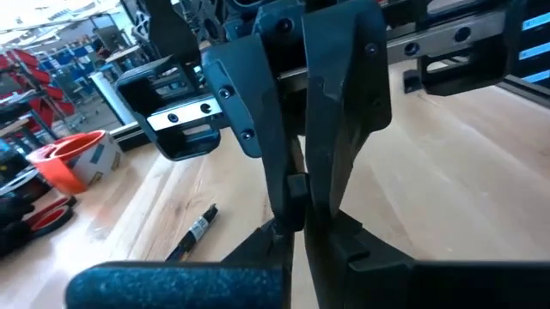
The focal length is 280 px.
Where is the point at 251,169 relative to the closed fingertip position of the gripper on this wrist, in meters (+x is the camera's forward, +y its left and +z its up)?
(0.184, 0.037, 0.005)

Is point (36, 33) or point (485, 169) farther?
point (36, 33)

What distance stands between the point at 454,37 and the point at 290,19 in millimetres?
70

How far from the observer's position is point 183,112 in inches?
5.66

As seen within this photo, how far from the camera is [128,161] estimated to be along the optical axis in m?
0.449

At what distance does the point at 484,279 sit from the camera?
0.035 m

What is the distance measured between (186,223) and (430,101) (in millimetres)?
266

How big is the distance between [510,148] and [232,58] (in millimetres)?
202

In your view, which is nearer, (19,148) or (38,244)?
(38,244)

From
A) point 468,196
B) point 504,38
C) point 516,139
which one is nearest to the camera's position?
point 504,38

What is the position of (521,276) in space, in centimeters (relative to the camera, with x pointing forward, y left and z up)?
(3.5, -3.1, -1.5)

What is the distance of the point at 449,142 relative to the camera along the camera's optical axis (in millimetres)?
220

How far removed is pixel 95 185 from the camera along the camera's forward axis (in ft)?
1.355

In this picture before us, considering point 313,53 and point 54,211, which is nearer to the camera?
point 313,53

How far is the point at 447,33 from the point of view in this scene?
11.4cm

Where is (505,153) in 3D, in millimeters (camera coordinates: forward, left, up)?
(191, -158, 2)

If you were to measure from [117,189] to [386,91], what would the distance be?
37.5cm

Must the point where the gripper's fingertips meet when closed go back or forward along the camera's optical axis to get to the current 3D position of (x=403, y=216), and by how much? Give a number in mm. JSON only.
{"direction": "forward", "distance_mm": 68}

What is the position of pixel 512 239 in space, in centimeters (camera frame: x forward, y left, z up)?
(14.2, -12.2, -4.3)

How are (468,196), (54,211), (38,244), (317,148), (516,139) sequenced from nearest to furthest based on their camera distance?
(317,148), (468,196), (516,139), (38,244), (54,211)

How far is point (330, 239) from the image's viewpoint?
0.070 meters

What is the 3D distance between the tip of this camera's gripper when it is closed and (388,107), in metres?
0.057

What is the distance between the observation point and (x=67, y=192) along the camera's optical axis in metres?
0.419

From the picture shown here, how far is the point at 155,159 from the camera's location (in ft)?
1.363

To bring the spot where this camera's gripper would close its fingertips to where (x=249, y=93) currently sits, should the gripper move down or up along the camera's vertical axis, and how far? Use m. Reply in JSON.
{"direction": "up", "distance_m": 0.043}

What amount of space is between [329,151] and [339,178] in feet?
0.038

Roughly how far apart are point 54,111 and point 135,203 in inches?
165.58
